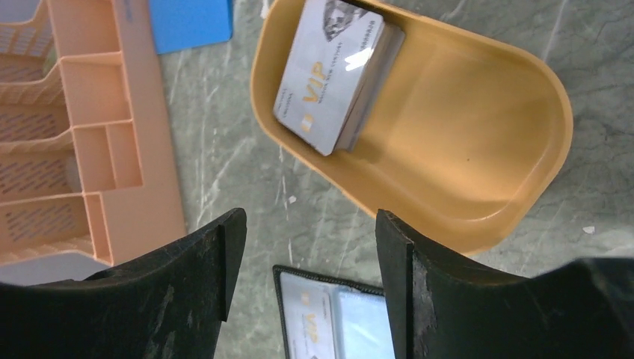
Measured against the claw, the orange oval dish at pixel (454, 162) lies right.
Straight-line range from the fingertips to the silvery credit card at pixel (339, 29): 11 centimetres.
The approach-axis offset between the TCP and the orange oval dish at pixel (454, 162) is 5 centimetres.
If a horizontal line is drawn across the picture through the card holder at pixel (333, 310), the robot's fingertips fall above it.
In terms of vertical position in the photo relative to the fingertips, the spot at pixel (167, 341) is further down.
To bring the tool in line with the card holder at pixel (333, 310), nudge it right.
